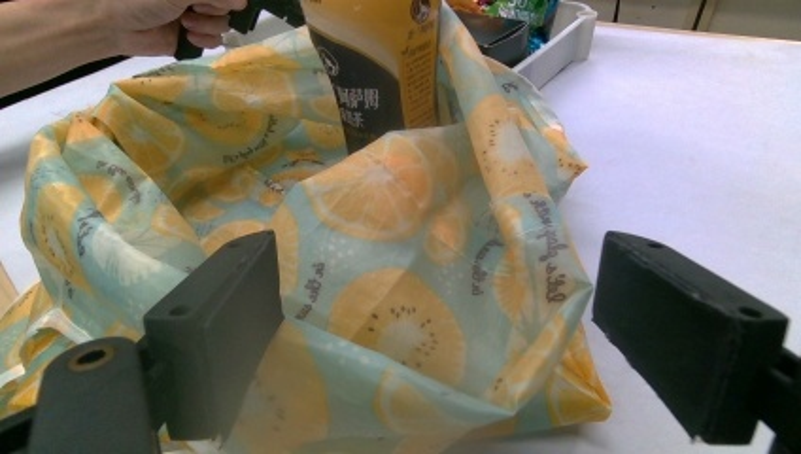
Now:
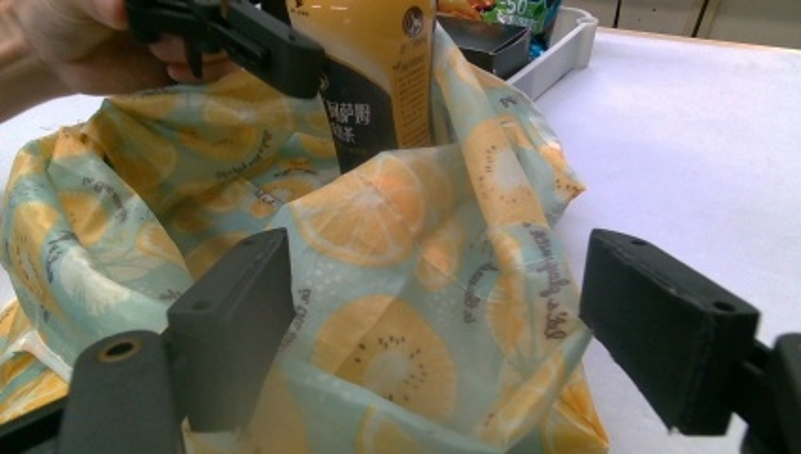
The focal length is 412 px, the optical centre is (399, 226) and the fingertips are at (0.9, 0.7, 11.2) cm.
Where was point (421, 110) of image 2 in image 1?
[428, 95]
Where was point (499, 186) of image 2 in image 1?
[502, 159]
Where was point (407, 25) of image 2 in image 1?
[414, 11]
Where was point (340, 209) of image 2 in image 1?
[351, 186]
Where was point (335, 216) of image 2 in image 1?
[346, 193]
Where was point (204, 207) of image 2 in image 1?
[215, 196]
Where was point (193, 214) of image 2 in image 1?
[204, 203]
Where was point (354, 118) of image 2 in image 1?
[363, 103]
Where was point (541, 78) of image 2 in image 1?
[541, 70]
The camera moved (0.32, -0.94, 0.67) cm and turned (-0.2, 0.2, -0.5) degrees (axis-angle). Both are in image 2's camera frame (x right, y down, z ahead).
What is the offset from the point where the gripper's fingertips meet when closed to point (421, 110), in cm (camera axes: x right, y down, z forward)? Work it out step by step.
Match in image 1: (428, 95)
Lens distortion: small
Corrected for the turn = (428, 95) rotated by (0.2, -0.2, 0.5) degrees = (428, 94)
Parallax in y = 94 − 110 = -16 px
Pixels from centre = 94 − 226 = -132 px
Depth = (focal length × move down − pixels from centre × move ahead) / parallax = (412 × (-0.94) − (-132) × 0.67) / (-16) = (-387.28 − (-88.44)) / (-16) = -298.84 / (-16) = 18.7 cm
Right of the camera = (x − centre x) × depth / focal length = (421 − 399) × 18.7 / 412 = 1.0 cm
Down from the camera = (y − centre y) × depth / focal length = (110 − 226) × 18.7 / 412 = -5.3 cm
Offset = (right, down, depth) − fingertips = (1.0, -5.3, 18.7) − (0.9, 0.7, 11.2) = (0.1, -6.0, 7.5) cm
Between the fingers? no
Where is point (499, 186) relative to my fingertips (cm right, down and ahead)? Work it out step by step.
Match in image 1: (502, 159)
Lens distortion: small
Corrected for the turn = (502, 159) rotated by (0.2, -0.2, 0.5) degrees = (501, 158)
Parallax in y = 158 − 186 = -28 px
Pixels from centre = 158 − 226 = -68 px
Depth = (focal length × move down − pixels from centre × move ahead) / parallax = (412 × (-0.94) − (-68) × 0.67) / (-28) = (-387.28 − (-45.56)) / (-28) = -341.72 / (-28) = 12.2 cm
Right of the camera = (x − centre x) × depth / focal length = (499 − 399) × 12.2 / 412 = 3.0 cm
Down from the camera = (y − centre y) × depth / focal length = (186 − 226) × 12.2 / 412 = -1.2 cm
Offset = (right, down, depth) − fingertips = (3.0, -1.2, 12.2) − (0.9, 0.7, 11.2) = (2.1, -1.9, 1.0) cm
Between the fingers? maybe
